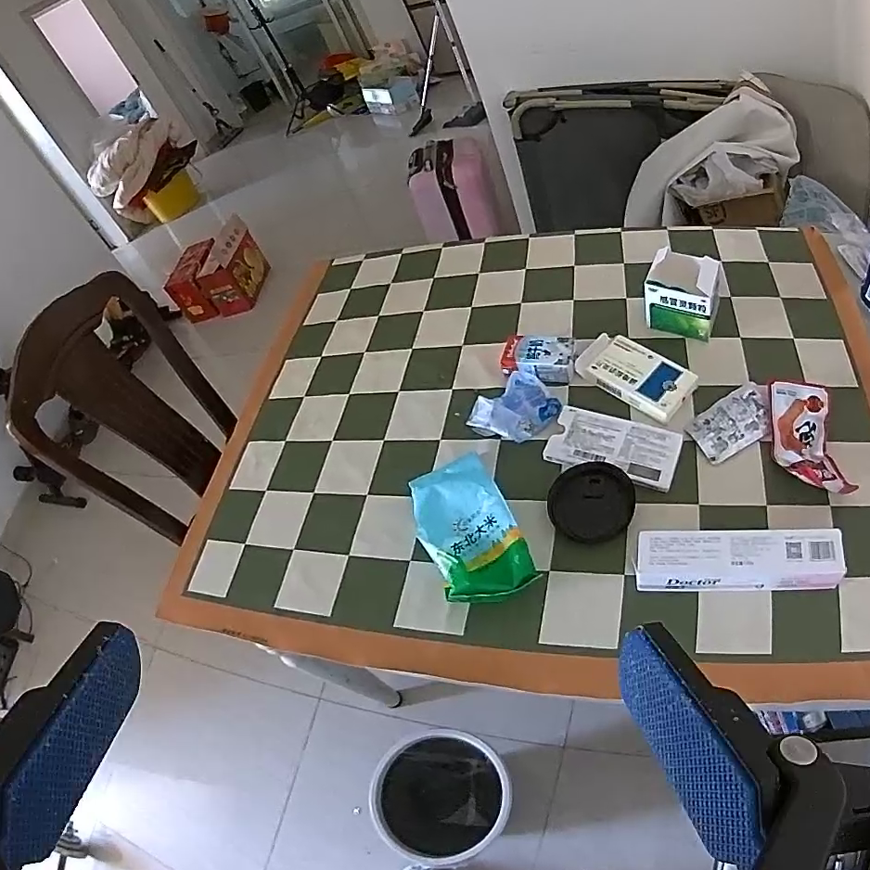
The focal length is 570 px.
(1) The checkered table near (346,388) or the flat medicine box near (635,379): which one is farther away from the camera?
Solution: checkered table
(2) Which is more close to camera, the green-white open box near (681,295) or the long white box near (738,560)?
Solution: long white box
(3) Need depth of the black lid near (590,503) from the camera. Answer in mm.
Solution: 564
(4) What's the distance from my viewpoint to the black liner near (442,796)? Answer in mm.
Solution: 1008
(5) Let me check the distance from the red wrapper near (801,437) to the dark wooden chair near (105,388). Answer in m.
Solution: 1.145
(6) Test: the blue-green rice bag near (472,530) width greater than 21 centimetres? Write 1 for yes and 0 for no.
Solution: 0
